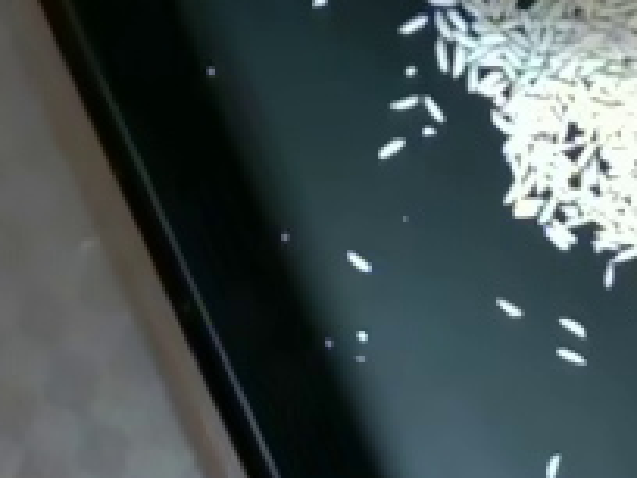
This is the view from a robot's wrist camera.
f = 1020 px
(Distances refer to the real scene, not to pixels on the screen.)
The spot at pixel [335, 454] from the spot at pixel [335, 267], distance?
Looks like 0.042 m.

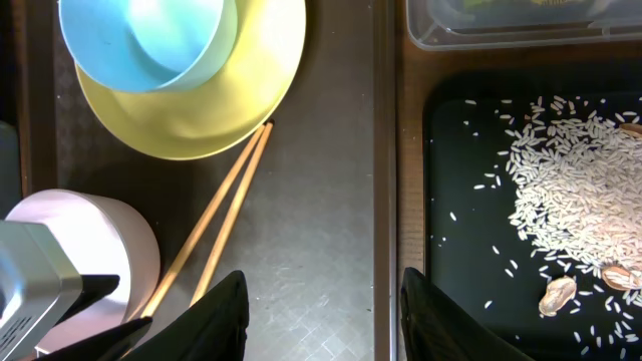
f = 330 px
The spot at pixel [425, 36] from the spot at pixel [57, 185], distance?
Looks like 0.323 m.

